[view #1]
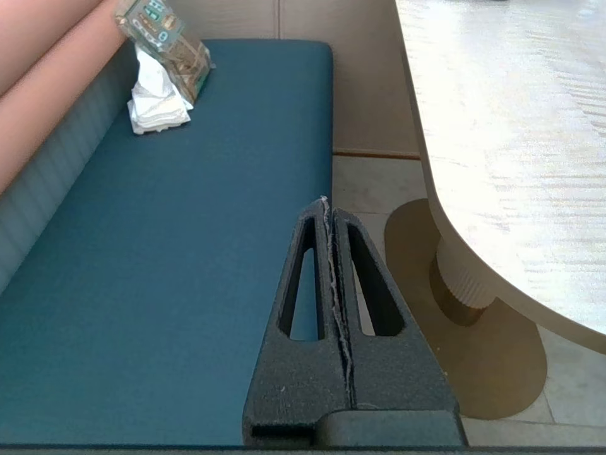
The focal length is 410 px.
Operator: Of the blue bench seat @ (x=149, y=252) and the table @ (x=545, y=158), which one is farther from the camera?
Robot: the blue bench seat
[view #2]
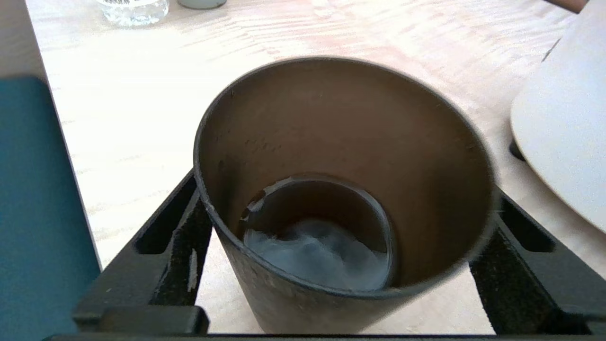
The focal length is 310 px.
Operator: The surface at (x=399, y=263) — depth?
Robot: approximately 10.6 cm
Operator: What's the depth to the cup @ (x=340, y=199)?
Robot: approximately 12.6 cm
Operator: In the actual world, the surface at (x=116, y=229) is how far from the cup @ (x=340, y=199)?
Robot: approximately 14.4 cm
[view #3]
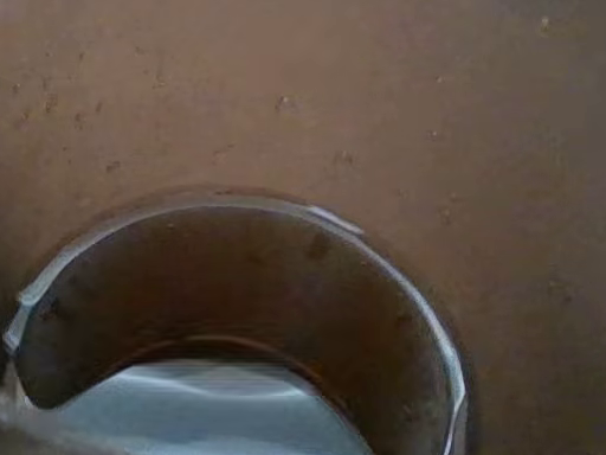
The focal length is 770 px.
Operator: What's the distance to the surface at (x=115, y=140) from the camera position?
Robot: approximately 10.2 cm
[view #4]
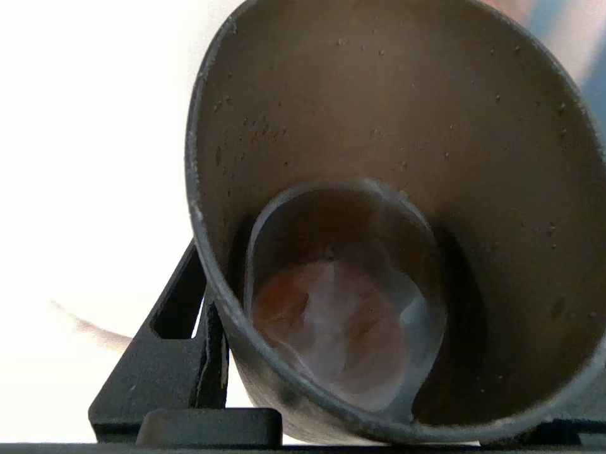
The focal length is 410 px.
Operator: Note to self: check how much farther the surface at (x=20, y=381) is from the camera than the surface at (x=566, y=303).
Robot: approximately 16.9 cm
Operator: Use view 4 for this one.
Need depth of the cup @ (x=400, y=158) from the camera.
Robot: approximately 11.0 cm
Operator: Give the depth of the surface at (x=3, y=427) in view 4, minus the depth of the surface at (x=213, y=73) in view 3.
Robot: 11.9 cm
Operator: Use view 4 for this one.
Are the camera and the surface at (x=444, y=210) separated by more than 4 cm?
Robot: yes
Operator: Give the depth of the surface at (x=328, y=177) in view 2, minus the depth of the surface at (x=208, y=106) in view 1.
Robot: -87.9 cm
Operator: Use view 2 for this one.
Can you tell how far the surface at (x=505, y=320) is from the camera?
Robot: approximately 6.8 cm
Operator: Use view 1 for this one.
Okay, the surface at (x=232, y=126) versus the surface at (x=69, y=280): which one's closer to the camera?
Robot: the surface at (x=69, y=280)
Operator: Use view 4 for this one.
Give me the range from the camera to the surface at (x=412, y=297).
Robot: approximately 11.9 cm
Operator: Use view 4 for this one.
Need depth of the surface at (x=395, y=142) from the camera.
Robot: approximately 10.7 cm
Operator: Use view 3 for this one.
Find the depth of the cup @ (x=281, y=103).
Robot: approximately 10.8 cm
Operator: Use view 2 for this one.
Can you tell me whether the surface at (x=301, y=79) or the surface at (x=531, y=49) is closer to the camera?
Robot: the surface at (x=301, y=79)
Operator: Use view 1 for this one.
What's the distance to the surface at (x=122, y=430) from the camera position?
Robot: approximately 49.0 cm
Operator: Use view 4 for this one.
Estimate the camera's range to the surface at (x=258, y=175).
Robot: approximately 10.5 cm
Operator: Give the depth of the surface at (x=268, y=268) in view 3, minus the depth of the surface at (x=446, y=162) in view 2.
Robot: 3.5 cm
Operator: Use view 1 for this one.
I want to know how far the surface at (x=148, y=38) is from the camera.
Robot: approximately 89.4 cm
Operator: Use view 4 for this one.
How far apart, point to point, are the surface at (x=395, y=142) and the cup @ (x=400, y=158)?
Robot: approximately 0.5 cm
